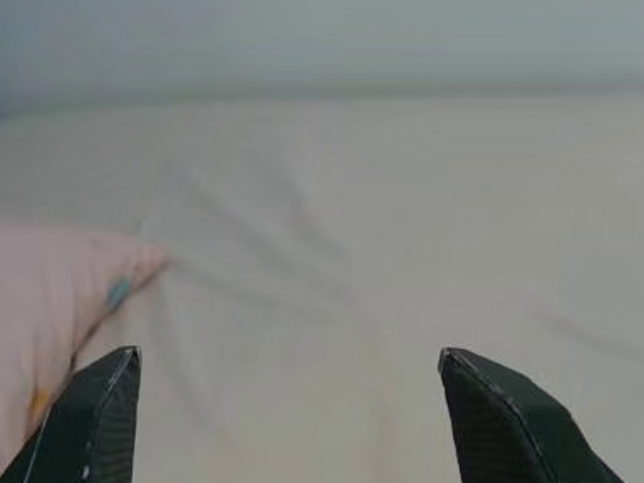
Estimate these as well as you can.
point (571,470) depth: 8.0 centimetres
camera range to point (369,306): 57.1 centimetres
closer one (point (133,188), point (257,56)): Point (133,188)
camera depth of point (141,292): 61.0 centimetres
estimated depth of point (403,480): 44.1 centimetres
